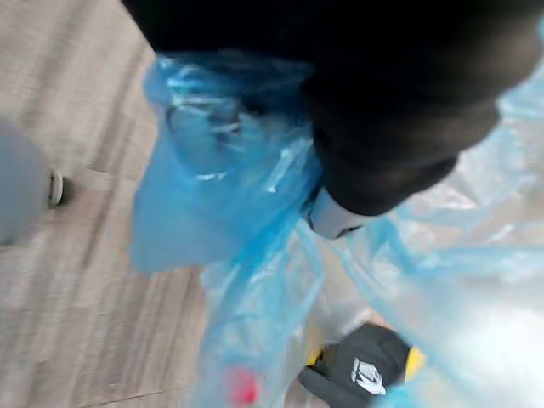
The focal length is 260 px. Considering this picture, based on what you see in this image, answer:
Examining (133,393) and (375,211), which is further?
(133,393)

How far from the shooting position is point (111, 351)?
56.1 centimetres

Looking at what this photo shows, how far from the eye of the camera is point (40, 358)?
1.546ft

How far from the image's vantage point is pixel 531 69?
0.05 meters

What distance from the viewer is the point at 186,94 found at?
0.277ft

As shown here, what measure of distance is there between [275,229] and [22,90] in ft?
1.98

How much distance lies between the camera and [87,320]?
526mm

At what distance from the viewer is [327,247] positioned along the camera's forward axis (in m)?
0.15

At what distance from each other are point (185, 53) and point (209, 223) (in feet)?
0.21

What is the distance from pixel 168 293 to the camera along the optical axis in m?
0.65

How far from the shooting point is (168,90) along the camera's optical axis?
8.4cm

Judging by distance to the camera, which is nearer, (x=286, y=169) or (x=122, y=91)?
(x=286, y=169)

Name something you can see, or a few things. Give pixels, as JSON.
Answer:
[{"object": "red scrap", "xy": [242, 387]}]

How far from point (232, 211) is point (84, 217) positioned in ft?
1.81

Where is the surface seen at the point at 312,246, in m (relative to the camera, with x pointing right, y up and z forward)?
(0.018, -0.020, 0.145)

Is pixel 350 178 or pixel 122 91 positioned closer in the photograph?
pixel 350 178

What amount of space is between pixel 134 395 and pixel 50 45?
2.483 ft

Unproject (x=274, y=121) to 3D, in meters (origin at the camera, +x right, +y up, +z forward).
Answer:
(-0.002, 0.031, 0.089)
